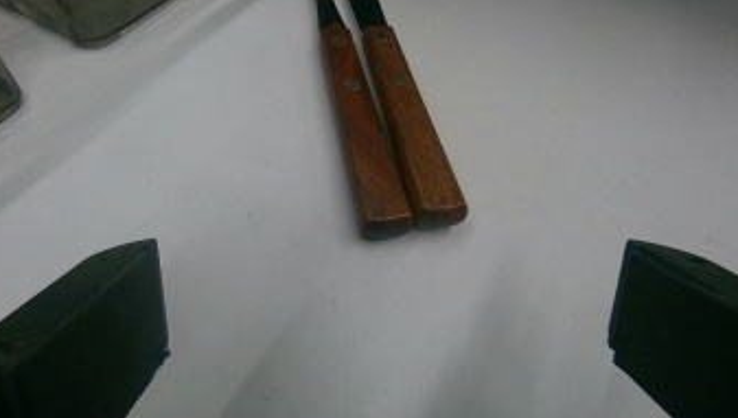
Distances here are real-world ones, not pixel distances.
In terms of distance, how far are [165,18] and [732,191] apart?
0.769 feet

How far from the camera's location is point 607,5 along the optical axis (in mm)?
248

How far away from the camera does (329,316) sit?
0.132 meters

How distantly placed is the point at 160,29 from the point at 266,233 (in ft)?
0.380

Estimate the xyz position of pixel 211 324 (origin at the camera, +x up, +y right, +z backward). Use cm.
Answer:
(-3.2, -4.3, -12.7)

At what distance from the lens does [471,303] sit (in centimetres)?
13.9

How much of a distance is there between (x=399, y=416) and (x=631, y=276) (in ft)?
0.212

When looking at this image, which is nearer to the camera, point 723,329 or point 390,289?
point 723,329

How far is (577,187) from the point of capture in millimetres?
171

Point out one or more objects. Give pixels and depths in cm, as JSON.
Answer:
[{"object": "knife", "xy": [414, 136], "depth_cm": 15.9}]

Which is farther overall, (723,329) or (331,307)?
(331,307)

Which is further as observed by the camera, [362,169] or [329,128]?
[329,128]

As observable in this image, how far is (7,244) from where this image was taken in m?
0.134

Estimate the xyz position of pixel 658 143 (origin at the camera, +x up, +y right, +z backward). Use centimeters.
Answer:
(2.5, 11.1, -18.9)

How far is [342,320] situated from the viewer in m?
0.132

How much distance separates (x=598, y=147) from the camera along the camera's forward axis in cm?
18.4

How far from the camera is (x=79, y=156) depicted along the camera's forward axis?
156mm

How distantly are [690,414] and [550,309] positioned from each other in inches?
2.65
